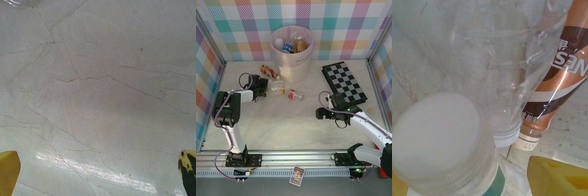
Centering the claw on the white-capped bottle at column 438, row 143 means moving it 0.010 metres left and 0.035 metres up.
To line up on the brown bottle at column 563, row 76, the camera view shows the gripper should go up.
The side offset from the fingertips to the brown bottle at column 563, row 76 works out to 0.076 metres right.
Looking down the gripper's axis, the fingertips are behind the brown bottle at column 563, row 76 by 0.064 metres.
